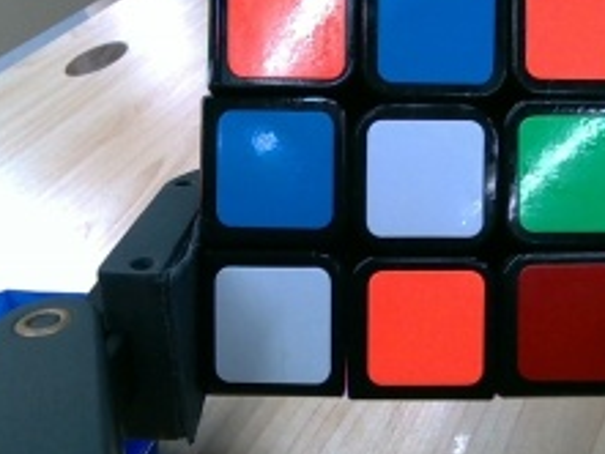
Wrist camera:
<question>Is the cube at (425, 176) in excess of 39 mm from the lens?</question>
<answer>yes</answer>
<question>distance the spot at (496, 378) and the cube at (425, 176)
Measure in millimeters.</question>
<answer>roughly 28 mm</answer>
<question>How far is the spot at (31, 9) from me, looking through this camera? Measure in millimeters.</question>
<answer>roughly 1551 mm</answer>
